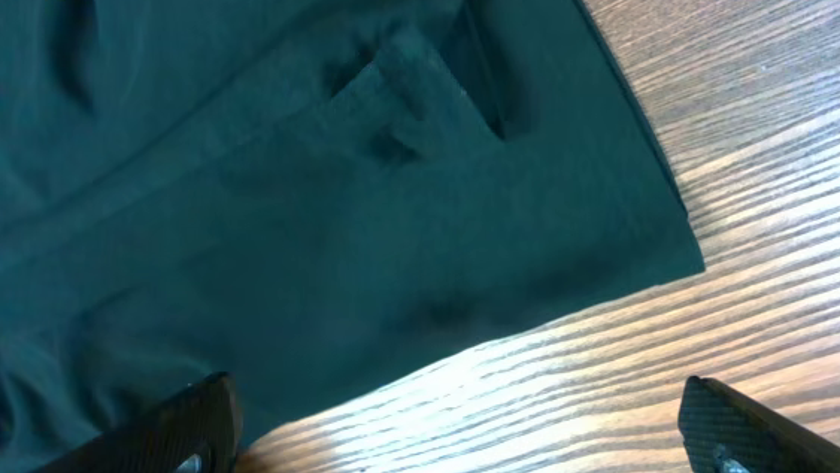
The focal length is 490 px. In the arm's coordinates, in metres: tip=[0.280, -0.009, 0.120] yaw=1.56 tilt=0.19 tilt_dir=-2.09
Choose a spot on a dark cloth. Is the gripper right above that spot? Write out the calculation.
Dark cloth: at (333, 172)
Spot straight below the gripper: (519, 202)
Offset right in the picture ≈ -0.088 m
Offset up in the picture ≈ 0.010 m
Picture right, in the arm's axes = (cos(yaw), sin(yaw)) = (cos(1.56), sin(1.56)) = (0.011, 1.000)
Picture up, in the arm's axes = (-sin(yaw), cos(yaw)) = (-1.000, 0.011)
Move = offset right * picture right + offset up * picture up = -0.088 * (0.011, 1.000) + 0.010 * (-1.000, 0.011) = (-0.011, -0.088) m
New position = tip + move = (0.280, -0.009) + (-0.011, -0.088) = (0.269, -0.097) m
Length of the move = sqrt((-0.011)^2 + (-0.088)^2) = 0.089 m
Lined up (within 0.02 m)? 0.089 >= 0.02, so no
